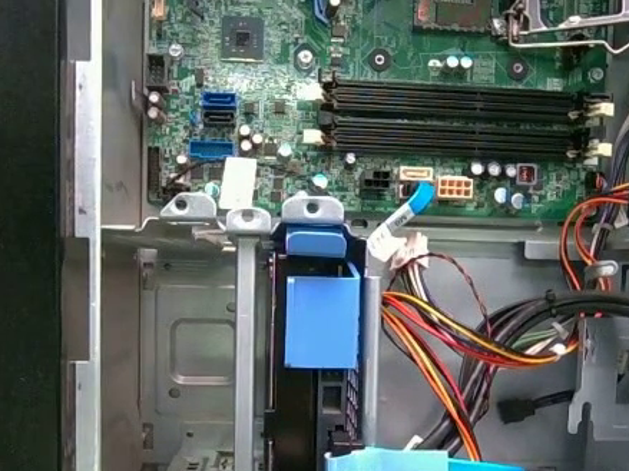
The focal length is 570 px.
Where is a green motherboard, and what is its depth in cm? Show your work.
Pixel: (310, 50)
Edge pixels: (146, 76), (600, 88)
Apparent span = √((600 - 146)² + (88 - 76)²) = 454 px
Real span ≈ 23.9 cm
Depth = focal length · real span / apparent span = 570 · 23.9 / 454 = 30.0 cm
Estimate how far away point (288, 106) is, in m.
0.292
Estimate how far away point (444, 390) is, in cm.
25.8
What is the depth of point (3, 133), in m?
0.135
